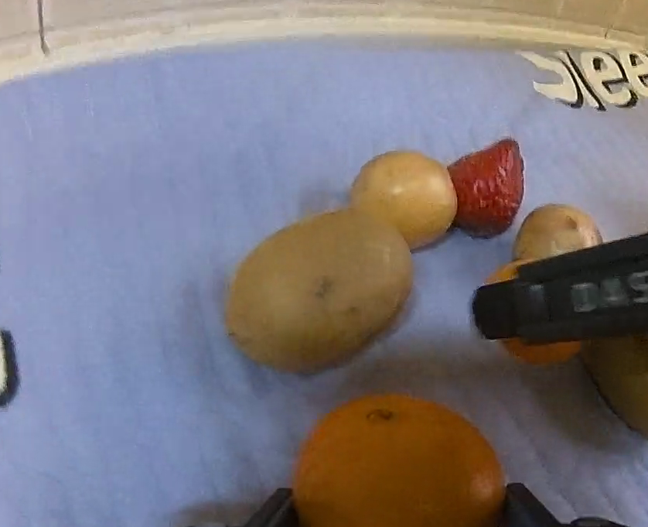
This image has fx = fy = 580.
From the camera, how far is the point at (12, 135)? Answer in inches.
9.6 in
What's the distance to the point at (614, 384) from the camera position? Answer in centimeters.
19.8 cm
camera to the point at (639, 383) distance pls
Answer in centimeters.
18.9 cm
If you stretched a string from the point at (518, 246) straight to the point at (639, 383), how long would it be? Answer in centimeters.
8.1 cm
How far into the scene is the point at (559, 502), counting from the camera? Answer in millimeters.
179 mm
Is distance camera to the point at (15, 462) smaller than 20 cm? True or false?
true
